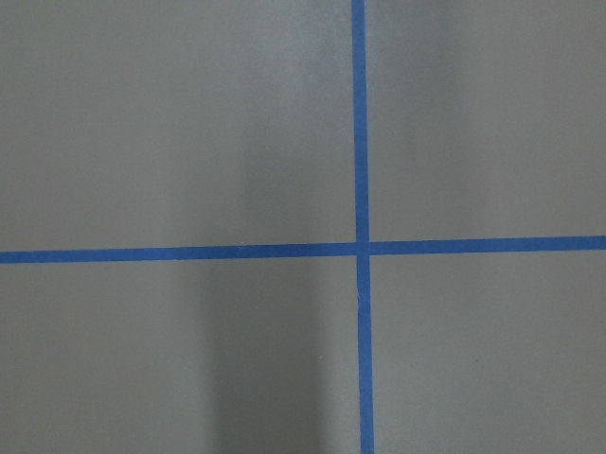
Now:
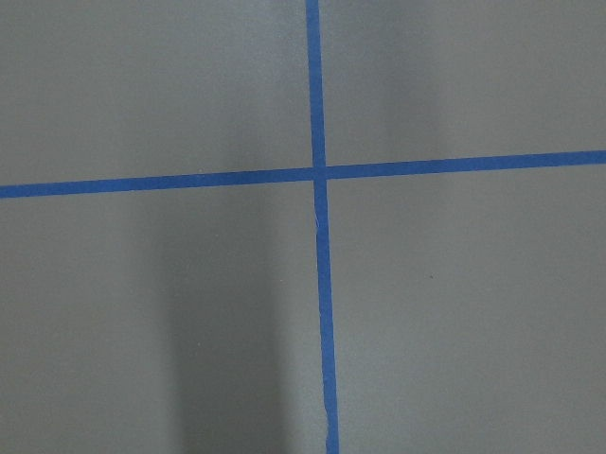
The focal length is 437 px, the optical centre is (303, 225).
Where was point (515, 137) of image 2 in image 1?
[566, 218]
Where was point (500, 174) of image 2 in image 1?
[549, 255]
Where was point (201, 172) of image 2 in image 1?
[243, 243]
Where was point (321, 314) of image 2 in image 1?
[361, 392]
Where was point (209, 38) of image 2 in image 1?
[255, 110]
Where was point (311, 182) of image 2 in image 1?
[353, 257]
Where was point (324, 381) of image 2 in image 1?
out of view
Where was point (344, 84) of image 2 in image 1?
[389, 160]
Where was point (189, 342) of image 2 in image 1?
[227, 414]
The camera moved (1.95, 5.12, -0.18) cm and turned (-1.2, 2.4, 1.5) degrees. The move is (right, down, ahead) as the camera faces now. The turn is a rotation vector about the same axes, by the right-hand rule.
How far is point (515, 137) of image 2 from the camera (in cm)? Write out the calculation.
In image 1: (566, 218)
Lens distortion: small
With the camera's turn undone = (566, 218) rotated by (1.2, -2.4, -1.5) degrees = (541, 203)
Disparity in y = 203 - 137 = 66 px
Pixels from centre = 203 - 225 = -22 px
Depth = (focal length * move down - pixels from centre * move ahead) / disparity = (437 * 5.12 - (-22) * (-0.18)) / 66 = (2237.44 - 3.96) / 66 = 2233.48 / 66 = 33.8 cm
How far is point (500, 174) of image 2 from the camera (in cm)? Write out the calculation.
In image 1: (549, 255)
Lens distortion: small
With the camera's turn undone = (549, 255) rotated by (1.2, -2.4, -1.5) degrees = (526, 239)
Disparity in y = 239 - 174 = 65 px
Pixels from centre = 239 - 225 = 14 px
Depth = (focal length * move down - pixels from centre * move ahead) / disparity = (437 * 5.12 - 14 * (-0.18)) / 65 = (2237.44 - (-2.52)) / 65 = 2239.96 / 65 = 34.5 cm
